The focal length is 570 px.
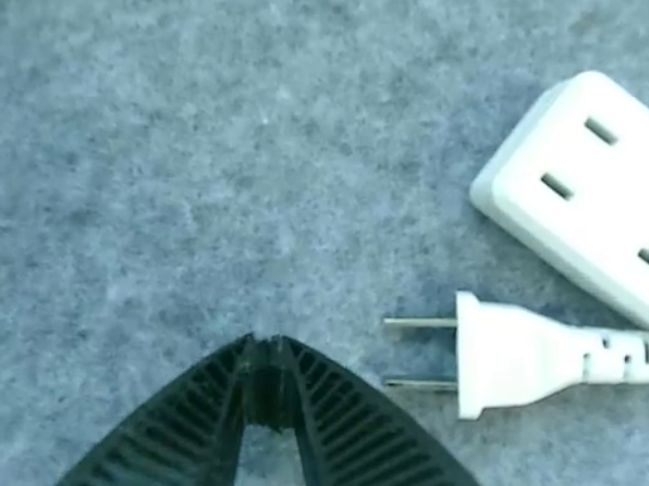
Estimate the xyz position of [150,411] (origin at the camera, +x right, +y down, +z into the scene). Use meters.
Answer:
(-0.029, 0.028, 0.094)

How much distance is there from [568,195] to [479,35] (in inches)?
1.57

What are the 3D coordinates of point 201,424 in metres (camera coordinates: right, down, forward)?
(-0.020, 0.030, 0.094)

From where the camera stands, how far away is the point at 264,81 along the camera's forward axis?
119 mm

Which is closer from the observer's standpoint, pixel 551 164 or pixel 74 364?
pixel 551 164

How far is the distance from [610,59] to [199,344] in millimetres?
104

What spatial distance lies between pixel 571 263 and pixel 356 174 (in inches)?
1.77

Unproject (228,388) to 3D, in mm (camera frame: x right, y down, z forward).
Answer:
(-17, 26, 102)

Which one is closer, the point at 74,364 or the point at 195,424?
the point at 195,424

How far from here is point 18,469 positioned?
0.400 feet

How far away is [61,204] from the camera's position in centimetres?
12.0

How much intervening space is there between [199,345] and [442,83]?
2.95 inches

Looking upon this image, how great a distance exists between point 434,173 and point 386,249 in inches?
0.74

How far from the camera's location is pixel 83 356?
12.1 centimetres

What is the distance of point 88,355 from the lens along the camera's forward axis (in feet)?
0.397

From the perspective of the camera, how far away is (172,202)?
0.393 feet

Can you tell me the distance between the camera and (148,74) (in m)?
0.120

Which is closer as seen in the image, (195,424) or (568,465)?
(195,424)

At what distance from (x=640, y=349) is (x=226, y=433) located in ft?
0.250

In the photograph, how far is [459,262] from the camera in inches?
4.67

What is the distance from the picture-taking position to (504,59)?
11.8 cm
